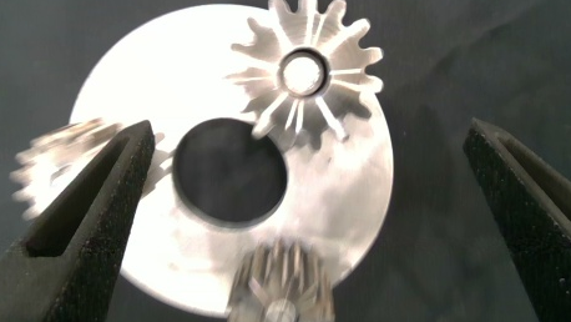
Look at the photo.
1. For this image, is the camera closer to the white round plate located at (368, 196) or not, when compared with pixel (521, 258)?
No
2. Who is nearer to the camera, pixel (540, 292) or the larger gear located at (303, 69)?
That would be pixel (540, 292).
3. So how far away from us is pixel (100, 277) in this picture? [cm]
Its depth is about 8.5 cm.
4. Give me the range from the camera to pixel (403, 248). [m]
It's roughly 0.185 m from the lens.
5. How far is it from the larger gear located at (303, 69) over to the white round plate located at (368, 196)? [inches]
roughly 2.6 in
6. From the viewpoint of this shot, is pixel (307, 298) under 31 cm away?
Yes
